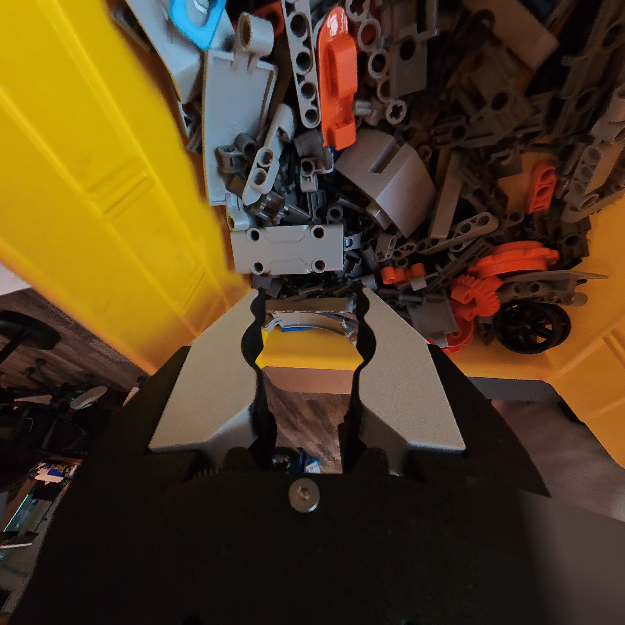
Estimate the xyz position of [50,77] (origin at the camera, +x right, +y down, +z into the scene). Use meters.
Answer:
(-0.066, -0.059, 0.066)

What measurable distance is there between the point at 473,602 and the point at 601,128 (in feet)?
0.448

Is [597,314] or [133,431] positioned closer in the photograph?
[133,431]

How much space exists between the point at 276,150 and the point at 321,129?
0.019 m

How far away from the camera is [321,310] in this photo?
153 mm

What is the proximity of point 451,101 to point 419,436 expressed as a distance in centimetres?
11.7

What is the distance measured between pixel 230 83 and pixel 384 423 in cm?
11.6

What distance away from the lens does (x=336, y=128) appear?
103 millimetres

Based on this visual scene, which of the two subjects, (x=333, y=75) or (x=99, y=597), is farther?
(x=333, y=75)

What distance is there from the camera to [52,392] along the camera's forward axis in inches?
102.32

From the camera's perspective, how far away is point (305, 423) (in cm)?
270.9

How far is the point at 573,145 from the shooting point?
101mm

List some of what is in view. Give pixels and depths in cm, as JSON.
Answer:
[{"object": "grey curved block", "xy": [389, 179], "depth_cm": 10.9}, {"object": "grey beam", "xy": [309, 304], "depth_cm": 15.7}, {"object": "yellow bin", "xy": [101, 175], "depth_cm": 8.0}]

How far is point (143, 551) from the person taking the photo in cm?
4.3

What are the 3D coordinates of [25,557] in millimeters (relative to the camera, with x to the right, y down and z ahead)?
(-4502, 3853, 4119)

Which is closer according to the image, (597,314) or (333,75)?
(333,75)

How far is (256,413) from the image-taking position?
72 millimetres

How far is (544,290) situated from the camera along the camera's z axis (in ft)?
0.448
